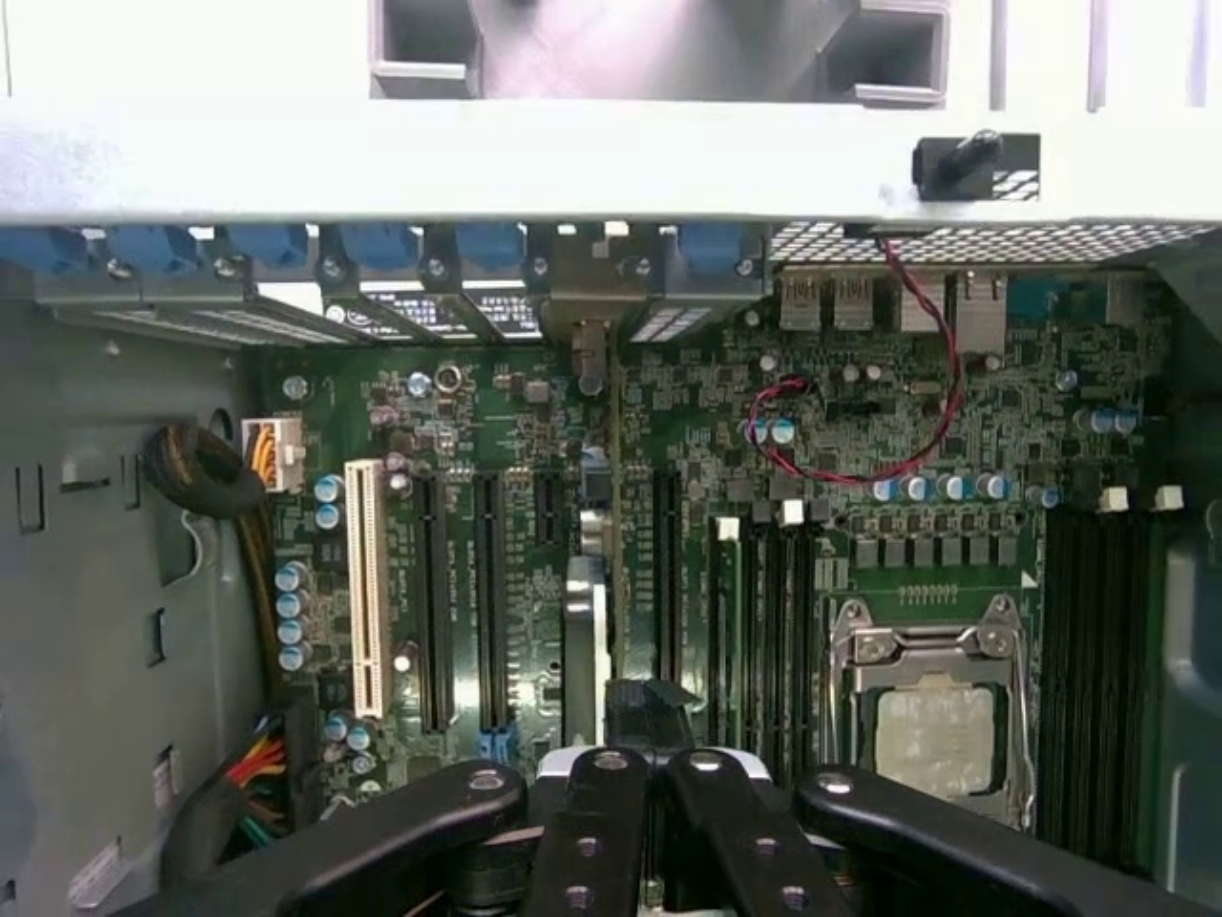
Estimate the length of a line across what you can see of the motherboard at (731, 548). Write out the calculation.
Physical span ≈ 27.3 cm
Endpoints: (276, 546), (1044, 551)
Span in pixels = √((1044 - 276)² + (551 - 546)²) = 768 px
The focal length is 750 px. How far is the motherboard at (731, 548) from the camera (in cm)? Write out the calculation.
Depth = focal length × physical span / span in pixels = 750 × 27.3 / 768 = 26.7 cm
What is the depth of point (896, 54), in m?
0.242
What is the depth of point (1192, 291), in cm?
21.3
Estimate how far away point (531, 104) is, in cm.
10.6
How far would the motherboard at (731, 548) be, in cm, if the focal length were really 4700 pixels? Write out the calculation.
Depth = focal length × physical span / span in pixels = 4700 × 27.3 / 768 = 167.1 cm
